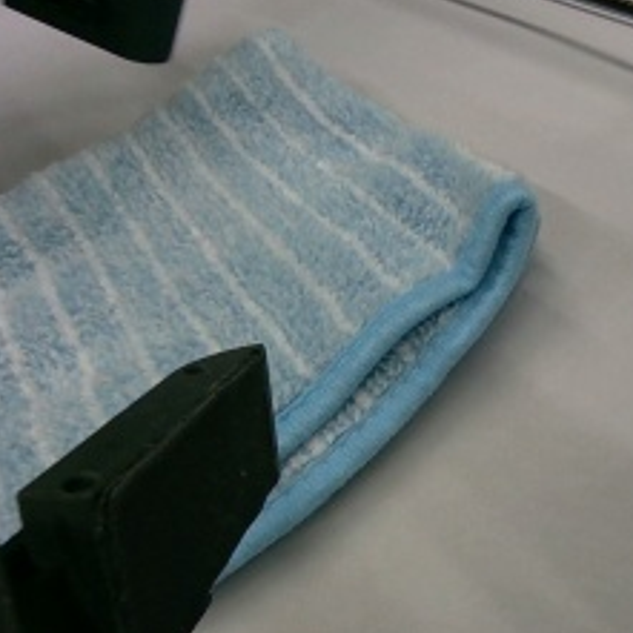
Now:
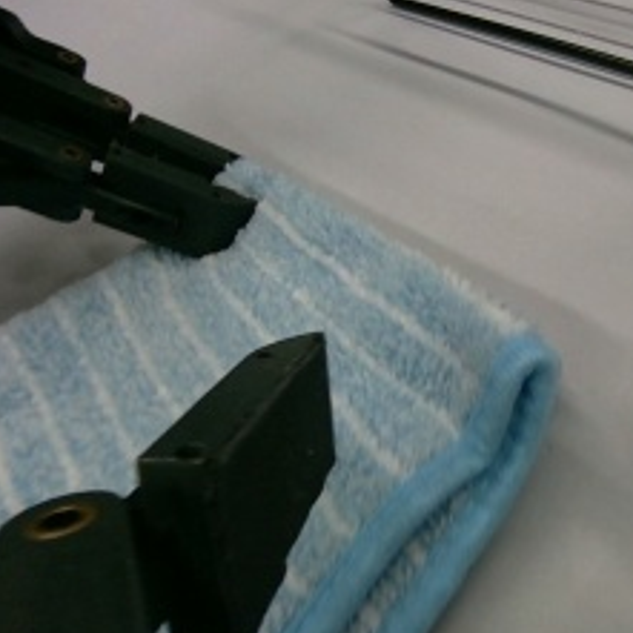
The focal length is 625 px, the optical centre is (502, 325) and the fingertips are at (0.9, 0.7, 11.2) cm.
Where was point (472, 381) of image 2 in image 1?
[466, 221]
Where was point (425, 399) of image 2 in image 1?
[425, 241]
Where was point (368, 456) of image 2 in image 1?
[374, 277]
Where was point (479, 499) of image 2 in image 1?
[462, 317]
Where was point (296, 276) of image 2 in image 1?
[319, 149]
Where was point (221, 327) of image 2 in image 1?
[250, 186]
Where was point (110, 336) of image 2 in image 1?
[143, 191]
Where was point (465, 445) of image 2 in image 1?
[456, 271]
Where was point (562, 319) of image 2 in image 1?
[545, 197]
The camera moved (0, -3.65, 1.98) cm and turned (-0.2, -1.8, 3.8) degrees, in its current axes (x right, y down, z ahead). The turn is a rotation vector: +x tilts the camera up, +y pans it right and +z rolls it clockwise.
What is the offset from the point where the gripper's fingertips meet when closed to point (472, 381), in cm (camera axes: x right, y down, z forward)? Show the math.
Same point in image 1: (466, 221)
Lens distortion: small
With the camera's turn undone = (466, 221) rotated by (0.2, 1.8, -3.8) degrees = (479, 221)
Disparity in y = 221 - 381 = -160 px
Pixels from centre = 221 - 325 = -104 px
Depth = (focal length * move down - pixels from centre * move ahead) / disparity = (625 * (-3.65) - (-104) * 1.98) / (-160) = (-2281.25 - (-205.92)) / (-160) = -2075.33 / (-160) = 13.0 cm
Right of the camera = (x - centre x) * depth / focal length = (472 - 502) * 13.0 / 625 = -0.6 cm
Down from the camera = (y - centre y) * depth / focal length = (381 - 325) * 13.0 / 625 = 1.2 cm
From the fingertips = (right, down, depth) - fingertips = (-0.6, 1.2, 13.0) - (0.9, 0.7, 11.2) = (-1.5, 0.5, 1.8) cm
Between the fingers? maybe
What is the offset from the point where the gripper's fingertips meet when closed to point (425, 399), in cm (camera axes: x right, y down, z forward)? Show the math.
Same point in image 1: (425, 241)
Lens distortion: small
With the camera's turn undone = (425, 241) rotated by (0.2, 1.8, -3.8) degrees = (439, 244)
Disparity in y = 244 - 399 = -155 px
Pixels from centre = 244 - 325 = -81 px
Depth = (focal length * move down - pixels from centre * move ahead) / disparity = (625 * (-3.65) - (-81) * 1.98) / (-155) = (-2281.25 - (-160.38)) / (-155) = -2120.87 / (-155) = 13.7 cm
Right of the camera = (x - centre x) * depth / focal length = (425 - 502) * 13.7 / 625 = -1.7 cm
Down from the camera = (y - centre y) * depth / focal length = (399 - 325) * 13.7 / 625 = 1.6 cm
From the fingertips = (right, down, depth) - fingertips = (-1.7, 1.6, 13.7) - (0.9, 0.7, 11.2) = (-2.6, 0.9, 2.5) cm
Between the fingers? no
